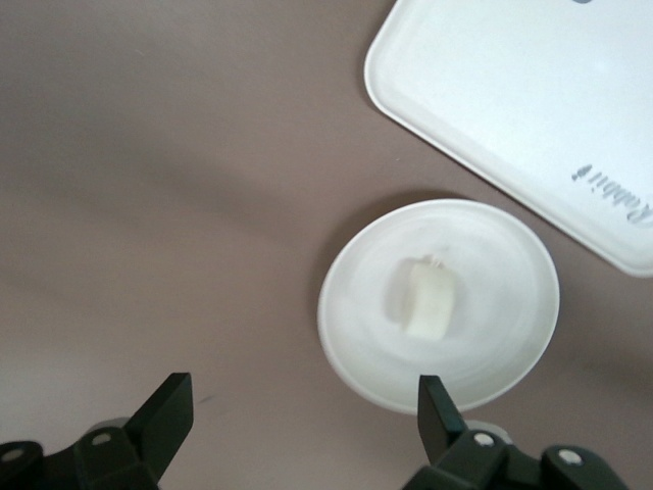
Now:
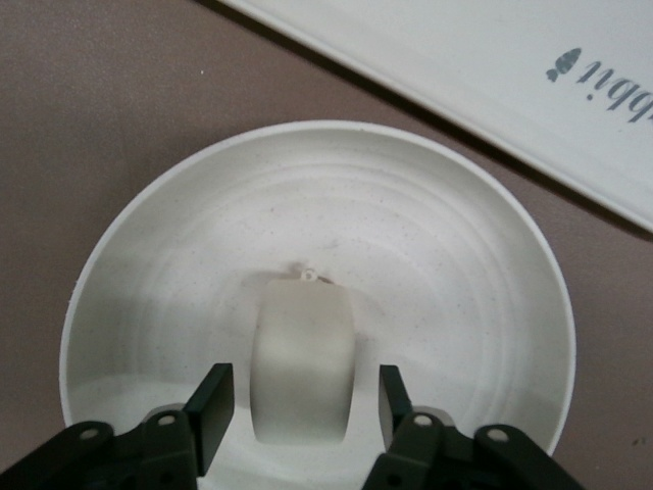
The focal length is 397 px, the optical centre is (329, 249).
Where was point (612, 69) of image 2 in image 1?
[607, 176]
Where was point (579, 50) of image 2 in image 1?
[590, 165]
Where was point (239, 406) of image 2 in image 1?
[385, 319]
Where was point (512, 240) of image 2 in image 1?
[537, 258]
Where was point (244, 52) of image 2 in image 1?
[420, 152]
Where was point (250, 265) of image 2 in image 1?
[404, 253]
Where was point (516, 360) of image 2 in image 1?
[528, 316]
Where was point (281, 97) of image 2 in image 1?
[433, 175]
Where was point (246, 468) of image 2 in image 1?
[382, 349]
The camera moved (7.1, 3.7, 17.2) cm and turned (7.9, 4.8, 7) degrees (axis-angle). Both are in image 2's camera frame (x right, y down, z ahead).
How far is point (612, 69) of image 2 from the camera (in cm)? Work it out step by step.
Same point in image 1: (607, 176)
Lens distortion: small
With the camera's turn undone = (607, 176) rotated by (-7.9, -4.8, -7) degrees = (548, 205)
Shift in y = 205 - 69 = 136 px
Pixels from centre = 205 - 249 = -44 px
Depth = (focal length * move down - pixels from centre * move ahead) / shift = (397 * 3.7 - (-44) * 17.2) / 136 = (1468.9 - (-756.8)) / 136 = 2225.7 / 136 = 16.4 cm
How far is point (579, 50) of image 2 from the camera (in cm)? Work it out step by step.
Same point in image 1: (590, 165)
Lens distortion: small
With the camera's turn undone = (590, 165) rotated by (-7.9, -4.8, -7) degrees = (532, 197)
Shift in y = 197 - 50 = 147 px
Pixels from centre = 197 - 249 = -52 px
Depth = (focal length * move down - pixels from centre * move ahead) / shift = (397 * 3.7 - (-52) * 17.2) / 147 = (1468.9 - (-894.4)) / 147 = 2363.3 / 147 = 16.1 cm
